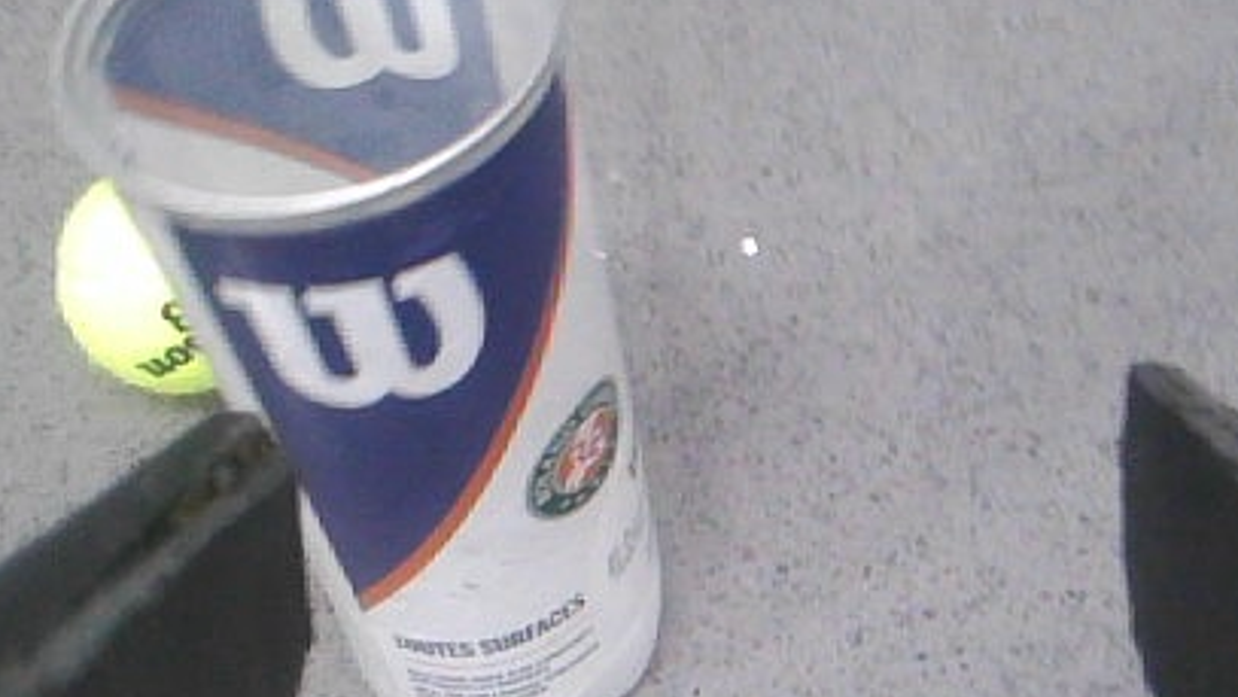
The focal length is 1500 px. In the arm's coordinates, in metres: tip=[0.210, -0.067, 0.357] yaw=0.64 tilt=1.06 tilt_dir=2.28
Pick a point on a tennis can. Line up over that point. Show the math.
Tennis can: pixel (433, 375)
Spot straight below the gripper: below the picture
Gap right in the picture ≈ -0.047 m
Gap up in the picture ≈ 0.072 m
Picture right, in the arm's axes = (cos(yaw), sin(yaw)) = (cos(0.64), sin(0.64)) = (0.802, 0.597)
Picture up, in the arm's axes = (-sin(yaw), cos(yaw)) = (-0.597, 0.802)
Move = gap right * picture right + gap up * picture up = -0.047 * (0.802, 0.597) + 0.072 * (-0.597, 0.802) = (-0.081, 0.030) m
New position = tip + move = (0.210, -0.067) + (-0.081, 0.030) = (0.129, -0.037) m
Distance to move = sqrt((-0.081)^2 + 0.030^2) = 0.086 m
Lined up to begin with (within 0.02 m)? 0.086 >= 0.02, so no
